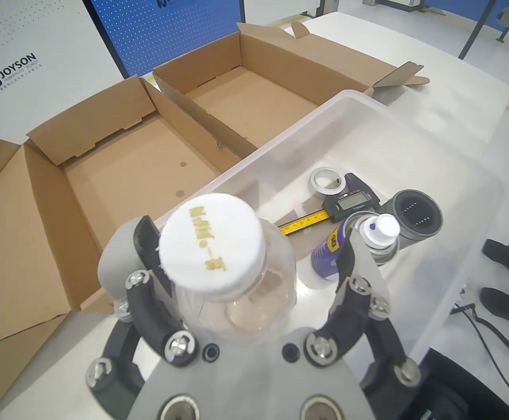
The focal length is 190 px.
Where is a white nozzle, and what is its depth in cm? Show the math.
Location: (379, 231)
Opposite edges: (372, 216), (389, 245)
Apparent span = sqrt((389 - 372)**2 + (245 - 216)**2) = 34 px
Actual span ~ 2.2 cm
Distance from the camera = focal length * actual span / apparent span = 190 * 2.2 / 34 = 12.3 cm
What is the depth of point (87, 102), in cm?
29.3
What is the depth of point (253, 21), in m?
2.136
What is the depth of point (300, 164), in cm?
26.6
